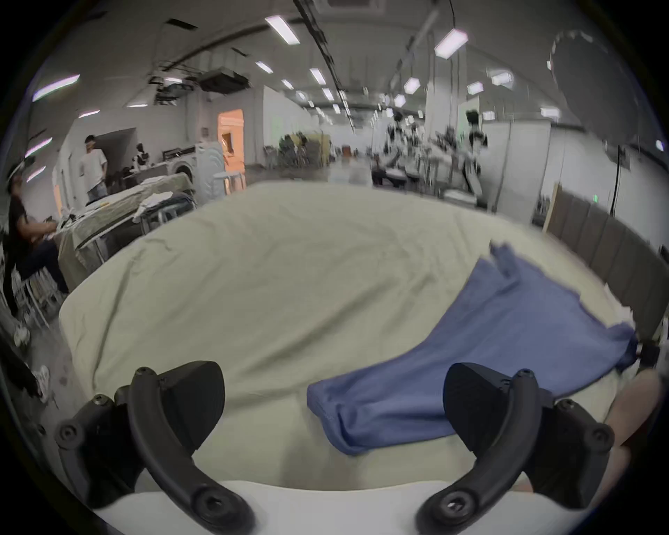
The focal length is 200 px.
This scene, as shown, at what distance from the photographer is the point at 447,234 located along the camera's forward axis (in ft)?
1.597

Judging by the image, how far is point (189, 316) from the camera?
0.678 ft

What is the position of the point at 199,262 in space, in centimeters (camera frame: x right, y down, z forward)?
(-25.0, -1.2, 31.1)

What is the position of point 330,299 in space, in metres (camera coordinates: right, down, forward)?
(-0.005, 0.040, 0.256)

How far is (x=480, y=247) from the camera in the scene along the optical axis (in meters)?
0.444

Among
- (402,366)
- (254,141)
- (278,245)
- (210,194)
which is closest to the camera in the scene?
(402,366)

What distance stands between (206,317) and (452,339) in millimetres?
303

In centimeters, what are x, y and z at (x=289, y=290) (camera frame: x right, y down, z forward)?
(-6.2, 3.0, 26.6)

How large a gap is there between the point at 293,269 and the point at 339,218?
25.7 cm

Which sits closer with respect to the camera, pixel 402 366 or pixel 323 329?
pixel 402 366

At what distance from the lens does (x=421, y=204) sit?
75.9 cm

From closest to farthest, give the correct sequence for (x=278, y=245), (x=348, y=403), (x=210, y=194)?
1. (x=348, y=403)
2. (x=278, y=245)
3. (x=210, y=194)

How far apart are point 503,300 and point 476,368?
0.294 m

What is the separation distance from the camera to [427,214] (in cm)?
65.1

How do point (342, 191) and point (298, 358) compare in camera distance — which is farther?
point (342, 191)

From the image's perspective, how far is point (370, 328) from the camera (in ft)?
0.713

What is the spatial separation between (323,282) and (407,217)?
1.359 feet

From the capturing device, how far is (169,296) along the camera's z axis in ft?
0.755

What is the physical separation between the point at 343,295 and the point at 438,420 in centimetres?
18.8

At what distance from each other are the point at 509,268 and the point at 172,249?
0.773 m

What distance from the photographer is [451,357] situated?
18.1 cm

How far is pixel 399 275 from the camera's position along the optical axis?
0.307 metres

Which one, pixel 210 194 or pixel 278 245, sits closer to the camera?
pixel 278 245
